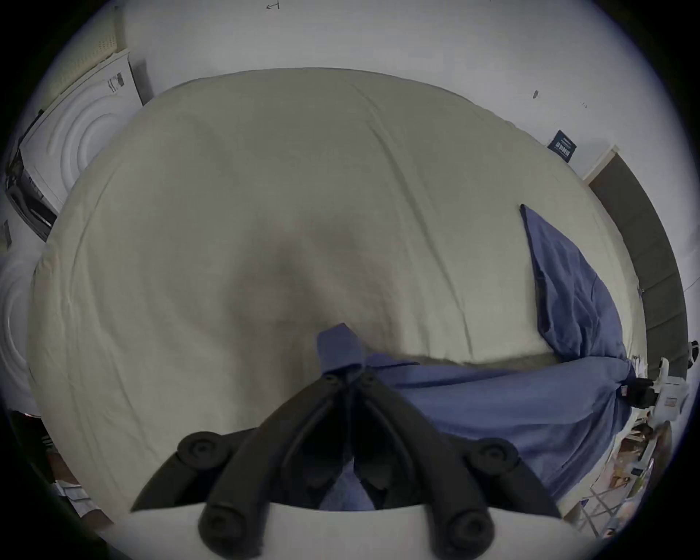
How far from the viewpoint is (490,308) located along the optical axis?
0.511 ft

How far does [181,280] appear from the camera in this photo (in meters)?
0.134

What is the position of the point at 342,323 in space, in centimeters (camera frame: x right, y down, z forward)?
(-0.5, 2.9, 13.9)

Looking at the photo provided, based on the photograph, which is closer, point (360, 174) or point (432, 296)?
point (432, 296)

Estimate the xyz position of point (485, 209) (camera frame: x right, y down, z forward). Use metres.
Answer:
(0.160, -0.084, 0.202)

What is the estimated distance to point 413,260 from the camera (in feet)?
0.533

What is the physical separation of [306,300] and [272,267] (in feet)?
0.121

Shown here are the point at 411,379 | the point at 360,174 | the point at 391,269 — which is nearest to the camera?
the point at 411,379

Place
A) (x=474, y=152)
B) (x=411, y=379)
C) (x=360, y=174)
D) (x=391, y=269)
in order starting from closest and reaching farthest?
(x=411, y=379)
(x=391, y=269)
(x=360, y=174)
(x=474, y=152)

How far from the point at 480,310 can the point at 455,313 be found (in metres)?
0.028

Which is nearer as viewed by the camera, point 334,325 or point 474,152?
point 334,325

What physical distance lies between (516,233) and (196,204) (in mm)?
361

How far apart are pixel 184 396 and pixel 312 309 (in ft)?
0.399

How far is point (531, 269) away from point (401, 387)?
0.200 m

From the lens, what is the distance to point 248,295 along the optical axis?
0.137 metres

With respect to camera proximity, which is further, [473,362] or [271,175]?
[271,175]

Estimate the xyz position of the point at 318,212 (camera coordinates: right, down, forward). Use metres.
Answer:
(-0.027, -0.058, 0.169)

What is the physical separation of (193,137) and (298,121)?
170mm

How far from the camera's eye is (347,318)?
0.140 m

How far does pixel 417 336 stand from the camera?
0.462 feet

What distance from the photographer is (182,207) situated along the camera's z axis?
158 millimetres

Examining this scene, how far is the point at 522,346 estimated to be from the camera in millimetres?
147

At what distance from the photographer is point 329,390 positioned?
82mm
